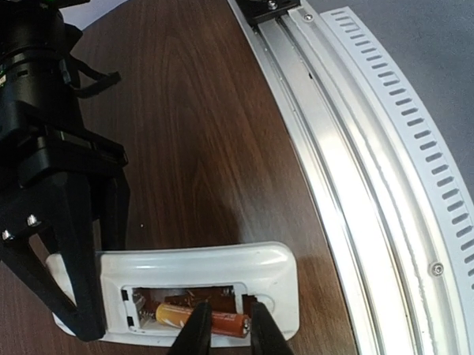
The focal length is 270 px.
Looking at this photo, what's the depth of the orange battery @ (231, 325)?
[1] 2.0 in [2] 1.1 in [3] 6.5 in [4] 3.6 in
4
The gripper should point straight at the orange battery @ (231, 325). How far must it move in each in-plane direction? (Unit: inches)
Right by 0.0 in; down by 0.1 in.
